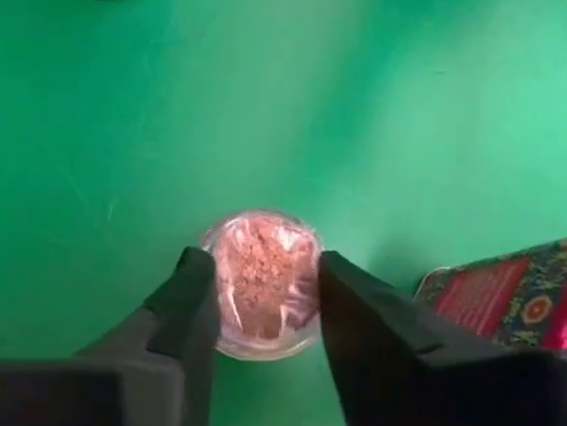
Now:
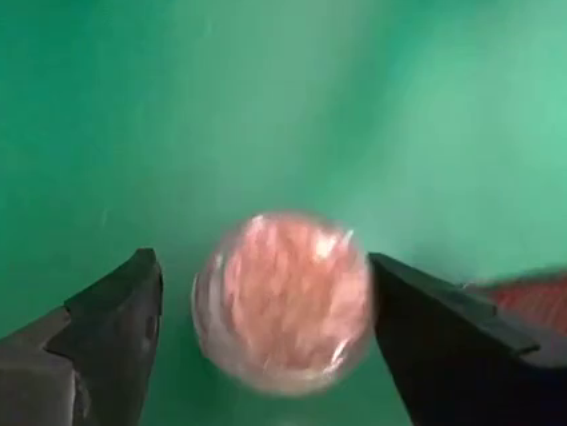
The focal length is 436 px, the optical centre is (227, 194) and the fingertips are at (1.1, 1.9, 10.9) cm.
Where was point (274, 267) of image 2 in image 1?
[249, 257]
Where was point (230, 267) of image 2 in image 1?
[217, 256]
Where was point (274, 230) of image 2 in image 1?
[249, 226]
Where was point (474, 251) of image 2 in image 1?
[433, 241]
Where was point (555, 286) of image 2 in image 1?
[491, 269]
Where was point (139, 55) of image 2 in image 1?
[142, 64]
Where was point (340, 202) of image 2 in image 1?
[318, 198]
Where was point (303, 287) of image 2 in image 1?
[273, 274]
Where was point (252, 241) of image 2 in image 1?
[232, 234]
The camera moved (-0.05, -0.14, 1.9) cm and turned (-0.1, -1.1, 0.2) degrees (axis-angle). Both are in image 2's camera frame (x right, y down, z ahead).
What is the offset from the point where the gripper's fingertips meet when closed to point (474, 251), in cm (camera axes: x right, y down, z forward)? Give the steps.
Same point in image 1: (433, 241)
Lens distortion: small
Without the rotation = (433, 241) rotated by (0.1, 1.1, -0.2) degrees = (443, 240)
Parallax in x = 443 - 474 = -31 px
Pixels from centre = 443 - 227 = 216 px
Depth = (focal length * move right - pixels from centre * move ahead) / parallax = (436 * (-0.05) - 216 * 1.9) / (-31) = (-21.8 - 410.4) / (-31) = -432.2 / (-31) = 13.9 cm
Right of the camera = (x - centre x) * depth / focal length = (474 - 227) * 13.9 / 436 = 7.9 cm
Down from the camera = (y - centre y) * depth / focal length = (251 - 194) * 13.9 / 436 = 1.8 cm
Offset = (right, down, depth) - fingertips = (7.9, 1.8, 13.9) - (1.1, 1.9, 10.9) = (6.8, -0.1, 3.0) cm
Between the fingers? no
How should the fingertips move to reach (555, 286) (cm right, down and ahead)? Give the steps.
Same point in image 1: (491, 269)
Lens distortion: small
Without the rotation = (491, 269) rotated by (0.1, 1.1, -0.2) degrees = (503, 268)
Parallax in x = 503 - 555 = -52 px
Pixels from centre = 503 - 227 = 276 px
Depth = (focal length * move right - pixels from centre * move ahead) / parallax = (436 * (-0.05) - 276 * 1.9) / (-52) = (-21.8 - 524.4) / (-52) = -546.2 / (-52) = 10.5 cm
Right of the camera = (x - centre x) * depth / focal length = (555 - 227) * 10.5 / 436 = 7.9 cm
Down from the camera = (y - centre y) * depth / focal length = (286 - 194) * 10.5 / 436 = 2.2 cm
Offset = (right, down, depth) - fingertips = (7.9, 2.2, 10.5) - (1.1, 1.9, 10.9) = (6.8, 0.3, -0.4) cm
Between the fingers? no
